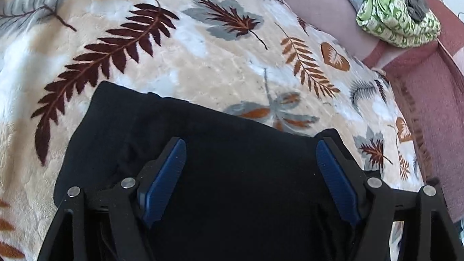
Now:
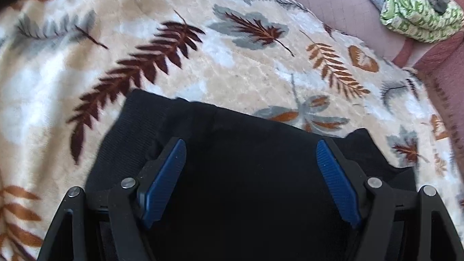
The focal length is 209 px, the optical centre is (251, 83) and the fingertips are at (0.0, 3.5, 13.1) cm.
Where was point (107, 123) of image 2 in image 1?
[74, 118]
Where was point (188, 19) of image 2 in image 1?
[163, 3]
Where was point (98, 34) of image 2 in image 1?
[67, 14]
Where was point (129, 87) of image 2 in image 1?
[98, 77]
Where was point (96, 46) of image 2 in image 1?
[64, 28]
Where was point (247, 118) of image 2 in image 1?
[221, 116]
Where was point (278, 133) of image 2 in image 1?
[254, 133]
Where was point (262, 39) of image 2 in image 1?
[237, 29]
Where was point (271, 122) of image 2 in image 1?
[245, 121]
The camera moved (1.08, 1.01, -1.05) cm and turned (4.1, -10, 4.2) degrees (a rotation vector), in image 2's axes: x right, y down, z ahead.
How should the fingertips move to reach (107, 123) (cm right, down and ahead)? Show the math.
In image 1: (74, 118)
Lens distortion: too large to triangulate
Estimated depth ≈ 14.1 cm
Right of the camera ≈ -12.0 cm
Down from the camera ≈ 3.4 cm
From the fingertips = (right, down, depth) - fingertips = (-12.0, 3.4, 14.1) - (0.0, 3.5, 13.1) = (-12.0, -0.1, 1.0) cm
Between the fingers? no
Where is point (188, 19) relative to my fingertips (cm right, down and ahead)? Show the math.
In image 1: (163, 3)
Lens distortion: too large to triangulate
Estimated depth ≈ 28.9 cm
Right of the camera ≈ -9.3 cm
Down from the camera ≈ -9.4 cm
From the fingertips = (right, down, depth) - fingertips = (-9.3, -9.4, 28.9) - (0.0, 3.5, 13.1) = (-9.3, -12.9, 15.8) cm
Between the fingers? no
